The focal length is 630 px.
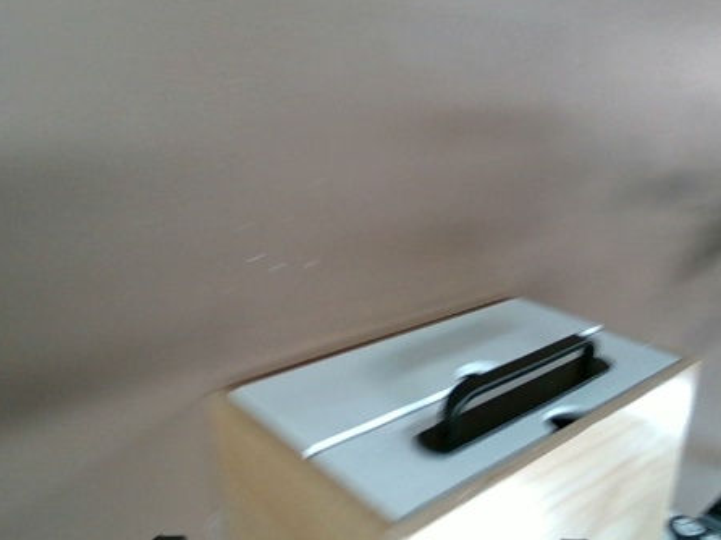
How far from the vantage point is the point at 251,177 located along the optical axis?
433 millimetres

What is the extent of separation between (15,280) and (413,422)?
0.25 m

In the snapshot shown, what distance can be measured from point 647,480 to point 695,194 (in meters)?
0.53

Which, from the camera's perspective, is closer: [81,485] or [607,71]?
[81,485]

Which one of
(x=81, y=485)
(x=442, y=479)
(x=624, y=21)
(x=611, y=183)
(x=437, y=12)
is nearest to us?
(x=442, y=479)

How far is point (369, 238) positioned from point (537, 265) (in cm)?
23.9

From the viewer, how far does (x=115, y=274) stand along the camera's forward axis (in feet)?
1.29

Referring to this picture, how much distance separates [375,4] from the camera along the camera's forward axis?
1.505 ft

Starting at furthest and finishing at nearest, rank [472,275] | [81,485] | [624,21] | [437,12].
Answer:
[624,21]
[472,275]
[437,12]
[81,485]

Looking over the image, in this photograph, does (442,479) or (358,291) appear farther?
(358,291)

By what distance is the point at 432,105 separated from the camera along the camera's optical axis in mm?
515

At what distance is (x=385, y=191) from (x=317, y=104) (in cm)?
9.2

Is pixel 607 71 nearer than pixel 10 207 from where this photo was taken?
No

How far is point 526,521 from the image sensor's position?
0.38 m

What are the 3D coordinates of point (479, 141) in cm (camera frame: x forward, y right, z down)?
(55.9, 10.6, -11.4)

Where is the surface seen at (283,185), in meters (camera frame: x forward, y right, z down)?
(0.450, -0.053, -0.059)

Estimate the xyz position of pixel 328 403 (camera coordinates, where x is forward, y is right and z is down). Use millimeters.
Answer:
(439, -22, 94)

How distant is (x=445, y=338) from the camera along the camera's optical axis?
534 mm

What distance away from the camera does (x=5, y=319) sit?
36.2cm

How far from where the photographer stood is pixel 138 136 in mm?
383

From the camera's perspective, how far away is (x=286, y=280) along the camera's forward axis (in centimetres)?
47.2

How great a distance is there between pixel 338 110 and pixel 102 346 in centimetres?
22.5

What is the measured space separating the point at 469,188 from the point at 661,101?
339 mm
